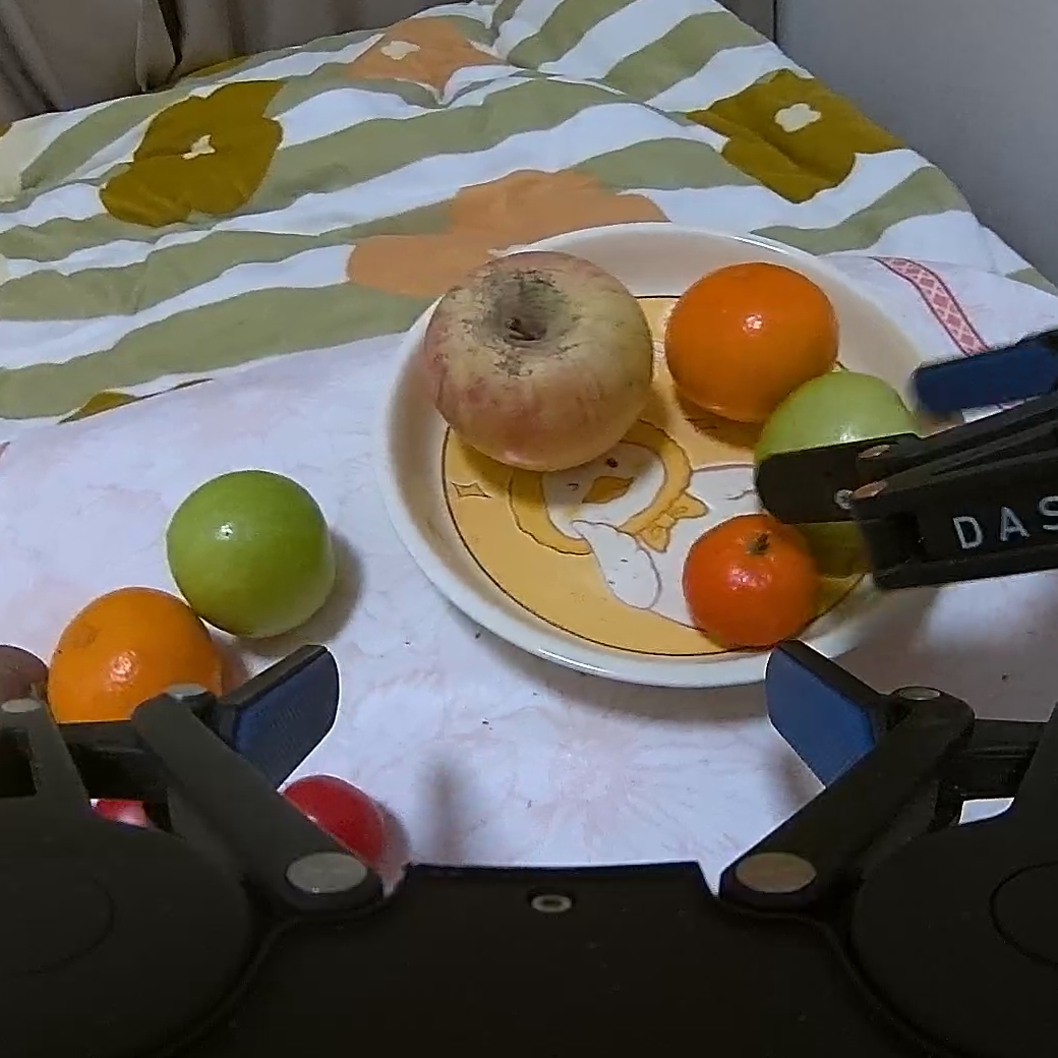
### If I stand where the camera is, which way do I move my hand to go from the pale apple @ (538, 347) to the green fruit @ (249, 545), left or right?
left

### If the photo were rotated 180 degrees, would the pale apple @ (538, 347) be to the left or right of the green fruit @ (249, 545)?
left

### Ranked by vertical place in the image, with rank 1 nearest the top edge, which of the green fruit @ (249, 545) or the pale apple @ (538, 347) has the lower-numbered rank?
the pale apple

